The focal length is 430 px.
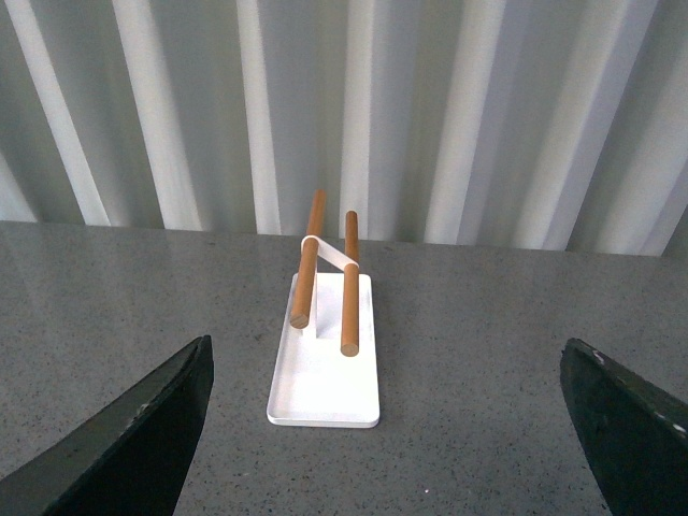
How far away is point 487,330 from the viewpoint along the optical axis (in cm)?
53.3

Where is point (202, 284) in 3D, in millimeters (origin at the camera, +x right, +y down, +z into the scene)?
(-195, 28, 594)

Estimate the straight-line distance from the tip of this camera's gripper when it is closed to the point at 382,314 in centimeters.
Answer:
45.4

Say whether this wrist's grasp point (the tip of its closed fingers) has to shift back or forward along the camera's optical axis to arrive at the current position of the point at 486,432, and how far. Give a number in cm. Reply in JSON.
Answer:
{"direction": "forward", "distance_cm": 30.3}

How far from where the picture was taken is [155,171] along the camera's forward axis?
26.24 inches

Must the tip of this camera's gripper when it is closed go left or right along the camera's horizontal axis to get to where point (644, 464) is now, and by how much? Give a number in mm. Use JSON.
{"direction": "right", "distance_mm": 44}

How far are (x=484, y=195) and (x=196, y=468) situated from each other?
0.544 meters

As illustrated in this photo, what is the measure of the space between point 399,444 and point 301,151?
17.38 inches

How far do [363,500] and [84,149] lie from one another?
0.625m

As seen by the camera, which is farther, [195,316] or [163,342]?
[195,316]

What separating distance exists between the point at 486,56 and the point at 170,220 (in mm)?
539

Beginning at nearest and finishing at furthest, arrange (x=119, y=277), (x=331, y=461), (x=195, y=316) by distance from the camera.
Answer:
(x=331, y=461) → (x=195, y=316) → (x=119, y=277)

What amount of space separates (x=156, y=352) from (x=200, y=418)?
1.412ft

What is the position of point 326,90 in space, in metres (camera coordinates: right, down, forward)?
(-0.025, -0.249, 0.613)

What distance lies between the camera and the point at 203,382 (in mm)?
94

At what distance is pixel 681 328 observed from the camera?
0.553 m

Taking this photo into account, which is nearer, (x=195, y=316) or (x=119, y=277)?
(x=195, y=316)

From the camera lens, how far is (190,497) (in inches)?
13.43

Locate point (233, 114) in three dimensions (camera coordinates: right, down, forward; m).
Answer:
(-0.163, -0.223, 0.636)

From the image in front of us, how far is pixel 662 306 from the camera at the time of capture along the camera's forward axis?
59.4 cm

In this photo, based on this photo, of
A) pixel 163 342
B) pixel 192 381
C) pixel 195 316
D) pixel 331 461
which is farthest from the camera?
pixel 195 316

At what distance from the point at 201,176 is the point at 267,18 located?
10.20 inches

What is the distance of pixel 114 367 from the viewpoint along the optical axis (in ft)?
1.500

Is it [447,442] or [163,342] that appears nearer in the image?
[447,442]

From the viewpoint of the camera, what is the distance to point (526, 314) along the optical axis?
1.855ft

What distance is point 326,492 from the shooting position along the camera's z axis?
34.8cm

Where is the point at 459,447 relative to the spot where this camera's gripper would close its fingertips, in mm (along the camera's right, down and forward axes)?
(97, 146, 288)
